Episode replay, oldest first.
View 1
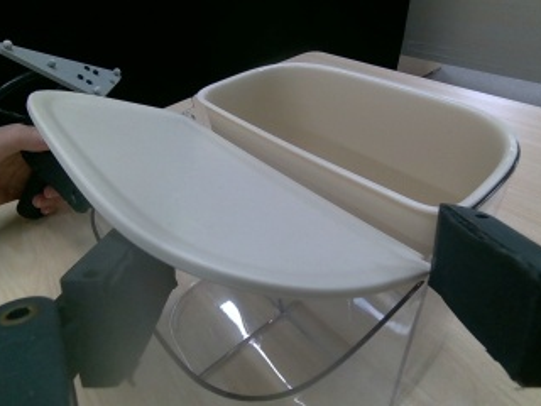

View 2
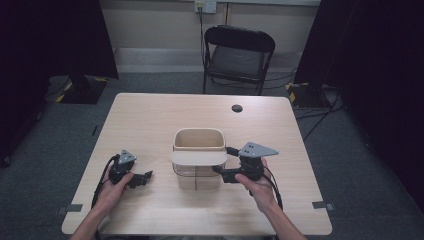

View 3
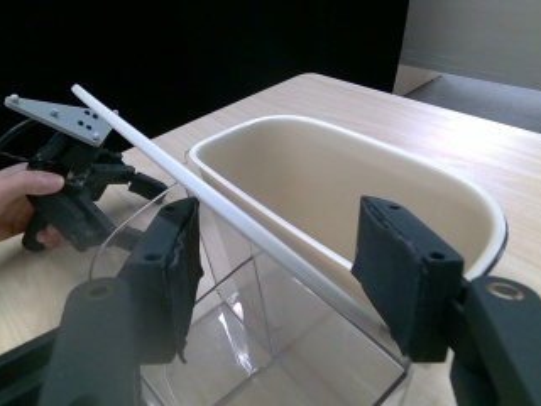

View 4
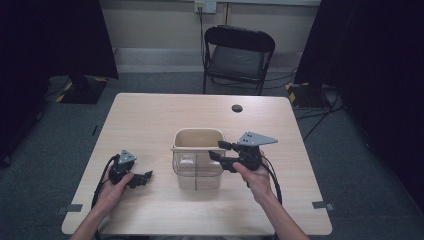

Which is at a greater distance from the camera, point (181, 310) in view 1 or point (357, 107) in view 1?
Point (181, 310) in view 1 is further.
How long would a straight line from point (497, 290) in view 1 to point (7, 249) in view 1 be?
Around 15.7 inches.
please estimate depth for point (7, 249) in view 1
Around 13.6 inches.
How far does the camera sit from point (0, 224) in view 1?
Roughly 14.9 inches.
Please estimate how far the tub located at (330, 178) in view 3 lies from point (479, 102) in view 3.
The distance is about 70.2 inches.
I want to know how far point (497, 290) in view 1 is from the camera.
3.0 inches or so.
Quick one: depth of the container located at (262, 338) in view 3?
Around 10.4 inches.
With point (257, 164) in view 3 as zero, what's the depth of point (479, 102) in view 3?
About 57.4 inches.
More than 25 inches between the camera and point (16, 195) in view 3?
No.
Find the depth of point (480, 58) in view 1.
About 63.7 inches.
